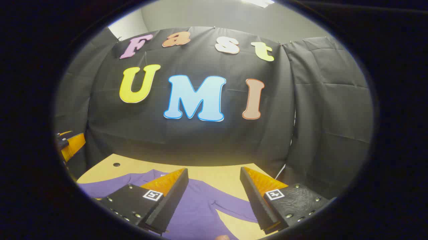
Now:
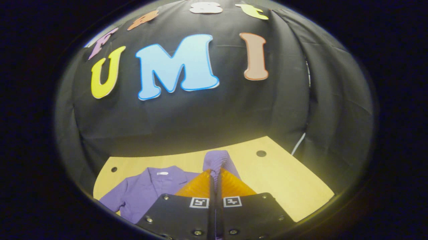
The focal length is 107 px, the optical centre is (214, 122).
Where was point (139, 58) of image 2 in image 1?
[171, 83]
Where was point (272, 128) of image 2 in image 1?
[257, 158]
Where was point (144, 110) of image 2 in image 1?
[165, 125]
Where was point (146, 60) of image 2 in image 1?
[176, 87]
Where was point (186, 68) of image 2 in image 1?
[204, 103]
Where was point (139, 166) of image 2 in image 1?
[145, 166]
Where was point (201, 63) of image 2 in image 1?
[215, 102]
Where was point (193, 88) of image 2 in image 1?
[205, 119]
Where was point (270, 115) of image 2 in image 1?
[257, 146]
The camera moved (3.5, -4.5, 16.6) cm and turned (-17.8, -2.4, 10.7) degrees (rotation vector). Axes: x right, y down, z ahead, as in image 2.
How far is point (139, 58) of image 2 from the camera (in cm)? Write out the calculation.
Same point in image 1: (171, 83)
Lens distortion: too large to triangulate
Estimated depth ≈ 28.7 cm
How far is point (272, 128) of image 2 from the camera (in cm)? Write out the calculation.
Same point in image 1: (257, 158)
Lens distortion: too large to triangulate
Estimated depth ≈ 57.5 cm
